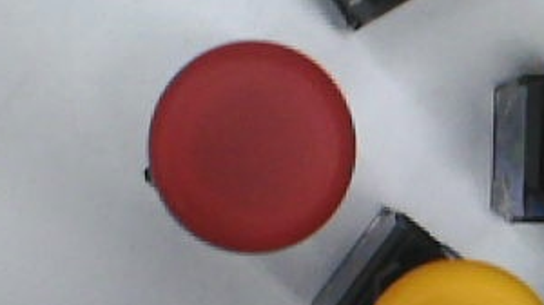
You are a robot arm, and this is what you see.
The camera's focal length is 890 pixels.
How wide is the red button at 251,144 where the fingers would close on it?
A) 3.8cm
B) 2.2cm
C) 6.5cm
A) 3.8cm
